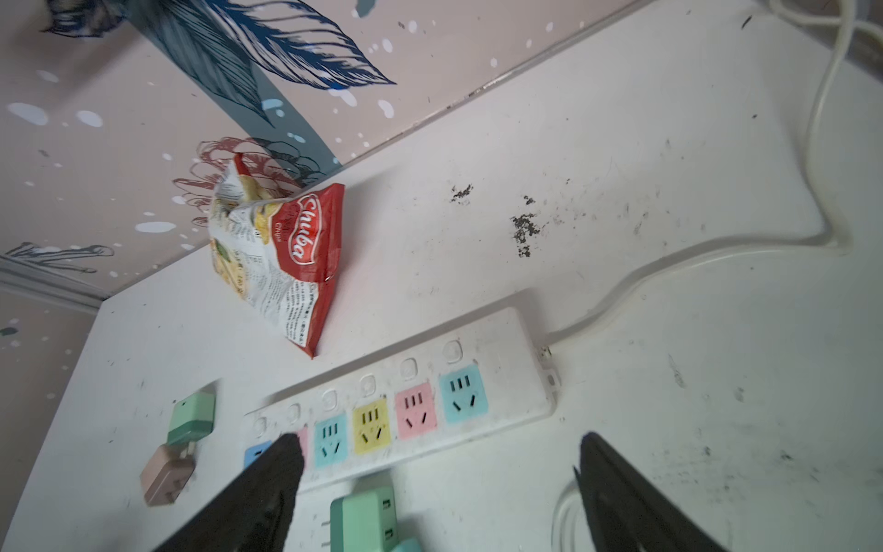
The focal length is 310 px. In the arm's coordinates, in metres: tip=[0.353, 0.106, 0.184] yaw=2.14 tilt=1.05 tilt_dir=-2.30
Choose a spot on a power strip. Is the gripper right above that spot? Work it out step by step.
Power strip: pixel (410, 401)
Where the gripper would land: (535, 455)
Offset right in the image ≈ -0.088 m
Offset up in the image ≈ 0.036 m
Image right, in the arm's axes = (cos(yaw), sin(yaw)) = (cos(2.14), sin(2.14)) = (-0.539, 0.842)
Image up, in the arm's axes = (-sin(yaw), cos(yaw)) = (-0.842, -0.539)
Move = offset right · image right + offset up · image up = -0.088 · (-0.539, 0.842) + 0.036 · (-0.842, -0.539) = (0.017, -0.093) m
New position = tip + move = (0.353, 0.106) + (0.017, -0.093) = (0.370, 0.013) m
Length of the move = √(0.017² + (-0.093)²) = 0.095 m
Lined up (within 0.02 m)? 0.095 ≥ 0.02, so no
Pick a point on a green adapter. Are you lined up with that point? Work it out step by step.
Green adapter: pixel (366, 516)
Where the gripper would land: (535, 455)
Offset right in the image ≈ -0.126 m
Offset up in the image ≈ -0.036 m
Image right, in the arm's axes = (cos(yaw), sin(yaw)) = (cos(2.14), sin(2.14)) = (-0.539, 0.842)
Image up, in the arm's axes = (-sin(yaw), cos(yaw)) = (-0.842, -0.539)
Move = offset right · image right + offset up · image up = -0.126 · (-0.539, 0.842) + (-0.036) · (-0.842, -0.539) = (0.098, -0.087) m
New position = tip + move = (0.353, 0.106) + (0.098, -0.087) = (0.451, 0.019) m
Length of the move = √(0.098² + (-0.087)²) = 0.131 m
Lined up (within 0.02 m)? 0.131 ≥ 0.02, so no
